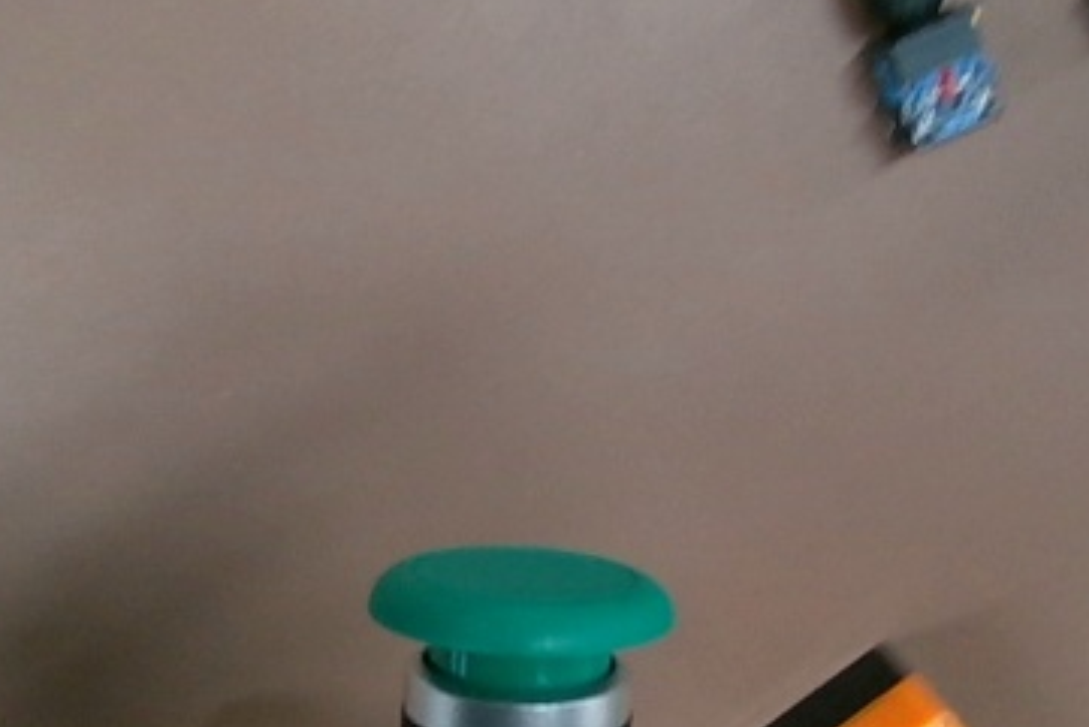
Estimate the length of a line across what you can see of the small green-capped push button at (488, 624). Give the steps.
Real span ≈ 3.7 cm
Edges: (381, 624), (671, 624)
Span in pixels = 671 - 381 = 290 px
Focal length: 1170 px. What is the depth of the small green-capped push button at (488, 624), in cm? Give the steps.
Distance = focal length × real span / span in pixels = 1170 × 3.7 / 290 = 14.9 cm
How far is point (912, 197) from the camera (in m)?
0.443
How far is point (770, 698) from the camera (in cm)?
48.7
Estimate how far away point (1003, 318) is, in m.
0.459
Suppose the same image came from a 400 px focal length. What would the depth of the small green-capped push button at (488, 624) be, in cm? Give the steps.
Distance = focal length × real span / span in pixels = 400 × 3.7 / 290 = 5.1 cm
